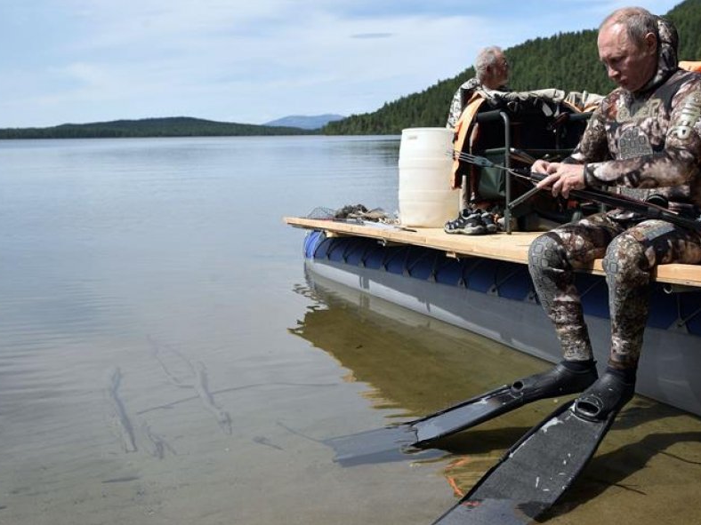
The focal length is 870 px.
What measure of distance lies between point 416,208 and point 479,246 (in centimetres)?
220

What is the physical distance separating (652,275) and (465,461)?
1428 mm

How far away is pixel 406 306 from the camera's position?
8684mm

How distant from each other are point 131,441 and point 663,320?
3301 millimetres

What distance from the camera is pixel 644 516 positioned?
401cm

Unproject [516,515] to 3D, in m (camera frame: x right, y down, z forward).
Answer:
(0.75, 1.15, 3.94)

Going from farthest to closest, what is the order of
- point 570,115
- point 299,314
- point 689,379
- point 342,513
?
point 299,314
point 570,115
point 689,379
point 342,513

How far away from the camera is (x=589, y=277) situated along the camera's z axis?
580 cm

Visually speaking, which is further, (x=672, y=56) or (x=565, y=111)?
(x=565, y=111)

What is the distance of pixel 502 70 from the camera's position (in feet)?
26.4

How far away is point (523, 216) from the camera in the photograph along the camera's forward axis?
7493 millimetres

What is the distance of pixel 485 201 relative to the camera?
780cm

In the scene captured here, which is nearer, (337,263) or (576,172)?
(576,172)

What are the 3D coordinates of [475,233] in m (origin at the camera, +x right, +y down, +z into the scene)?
(1.04, -0.24, 7.19)

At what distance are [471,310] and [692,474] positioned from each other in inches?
124

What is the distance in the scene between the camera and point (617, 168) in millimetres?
4350

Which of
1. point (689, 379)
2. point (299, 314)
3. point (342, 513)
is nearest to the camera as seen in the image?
point (342, 513)

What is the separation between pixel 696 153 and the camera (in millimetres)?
4230

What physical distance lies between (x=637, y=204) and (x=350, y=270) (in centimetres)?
573

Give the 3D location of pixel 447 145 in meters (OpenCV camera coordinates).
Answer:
(0.91, -1.09, 8.07)

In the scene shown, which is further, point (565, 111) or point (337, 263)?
point (337, 263)

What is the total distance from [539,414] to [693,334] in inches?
43.0

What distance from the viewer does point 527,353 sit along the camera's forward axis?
6.83m
